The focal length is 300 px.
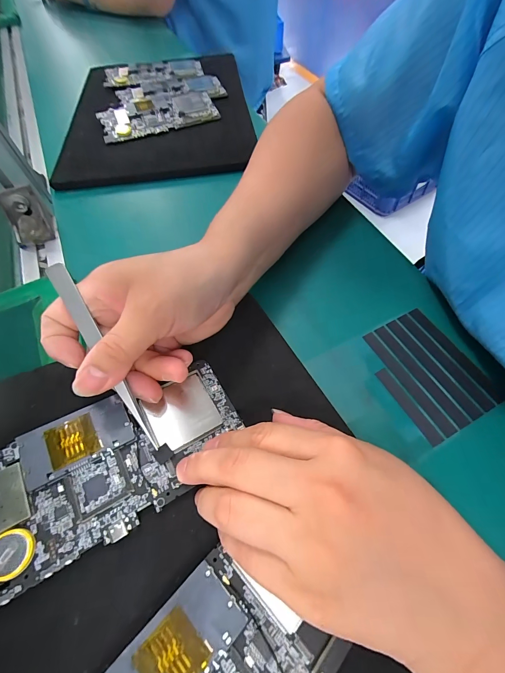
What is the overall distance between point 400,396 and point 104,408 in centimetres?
20.4

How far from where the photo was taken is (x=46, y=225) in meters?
0.314

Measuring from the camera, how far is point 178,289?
17.2 centimetres

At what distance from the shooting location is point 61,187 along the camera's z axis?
1.171 feet

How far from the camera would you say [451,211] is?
210mm

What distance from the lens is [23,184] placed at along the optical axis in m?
0.302

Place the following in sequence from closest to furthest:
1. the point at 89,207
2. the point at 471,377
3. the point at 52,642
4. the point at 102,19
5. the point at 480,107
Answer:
1. the point at 52,642
2. the point at 480,107
3. the point at 471,377
4. the point at 89,207
5. the point at 102,19

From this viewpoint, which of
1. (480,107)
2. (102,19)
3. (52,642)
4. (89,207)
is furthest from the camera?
(102,19)

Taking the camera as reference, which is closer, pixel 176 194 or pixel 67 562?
pixel 67 562

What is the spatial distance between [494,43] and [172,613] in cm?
33.2

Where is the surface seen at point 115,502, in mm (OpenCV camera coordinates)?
(-75, 91, 162)

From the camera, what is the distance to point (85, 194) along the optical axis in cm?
35.4

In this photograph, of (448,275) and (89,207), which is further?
(89,207)

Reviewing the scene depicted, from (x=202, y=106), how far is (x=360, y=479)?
19.34 inches

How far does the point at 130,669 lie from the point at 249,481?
9.3 centimetres

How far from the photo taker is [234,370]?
220 mm

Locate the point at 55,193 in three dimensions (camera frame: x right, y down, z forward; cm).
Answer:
(-23.7, -17.2, 35.7)

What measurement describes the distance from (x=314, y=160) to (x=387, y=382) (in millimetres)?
201

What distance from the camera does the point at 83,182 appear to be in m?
0.353

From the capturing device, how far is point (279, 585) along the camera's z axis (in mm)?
120

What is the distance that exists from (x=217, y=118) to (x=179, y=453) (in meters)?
0.437

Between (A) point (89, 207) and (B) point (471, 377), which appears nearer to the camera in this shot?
(B) point (471, 377)

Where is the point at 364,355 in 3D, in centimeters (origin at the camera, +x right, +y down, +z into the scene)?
(8.8, 1.5, 23.5)
